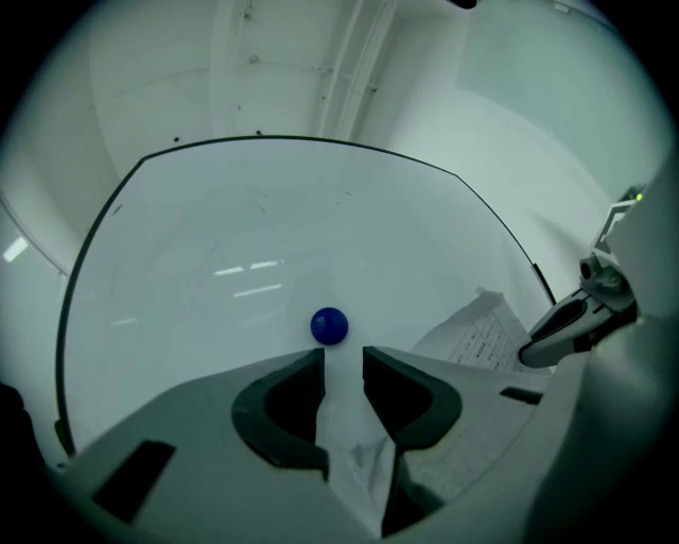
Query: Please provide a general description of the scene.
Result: A wide-angle view shows a glossy white surface with a dark border, on which a round blue object rests in front of a gripper with dark fingers. A printed sheet of paper lies to the right, near another mechanical device. Pale walls are visible in the background.
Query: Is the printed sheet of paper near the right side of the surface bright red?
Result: No, the printed sheet of paper is white or pale grey.
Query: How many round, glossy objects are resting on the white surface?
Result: One round object
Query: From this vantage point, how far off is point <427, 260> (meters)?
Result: It's 0.200 meters away.
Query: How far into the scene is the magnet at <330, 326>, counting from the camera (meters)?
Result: About 0.114 meters.
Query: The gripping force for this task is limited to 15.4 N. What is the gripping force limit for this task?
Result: 15.4 N
